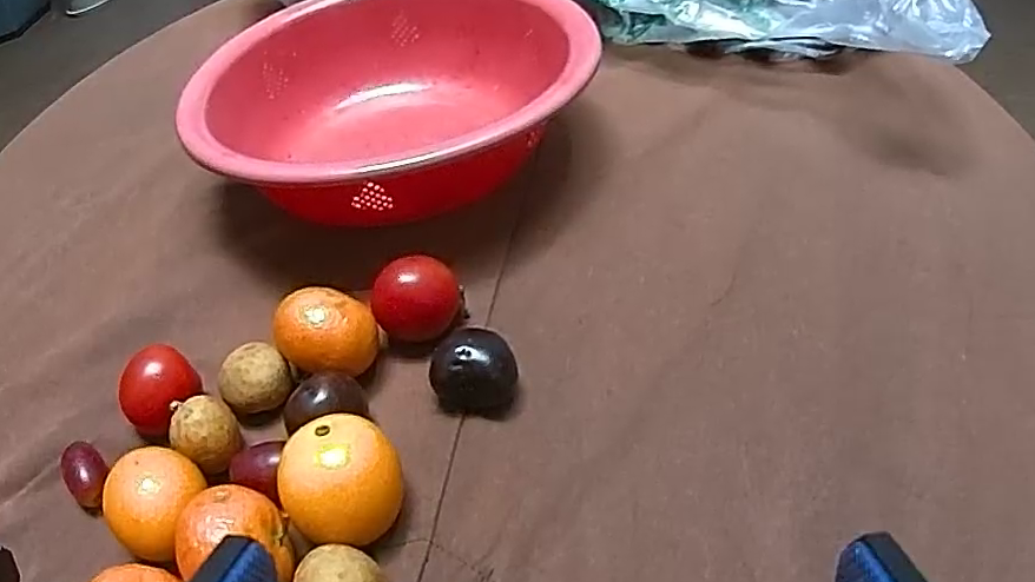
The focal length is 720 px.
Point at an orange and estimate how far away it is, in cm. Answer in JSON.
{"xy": [338, 471], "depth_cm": 19.1}
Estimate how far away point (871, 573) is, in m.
0.095
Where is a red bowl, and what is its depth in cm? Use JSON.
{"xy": [371, 105], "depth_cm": 36.8}
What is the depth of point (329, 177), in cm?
23.8
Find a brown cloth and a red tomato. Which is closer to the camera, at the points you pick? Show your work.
Brown cloth: at (797, 306), depth ~ 26.8 cm
Red tomato: at (417, 296), depth ~ 24.4 cm
Comparison: 24.4 < 26.8
Closer to the camera: red tomato
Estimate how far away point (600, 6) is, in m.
0.393
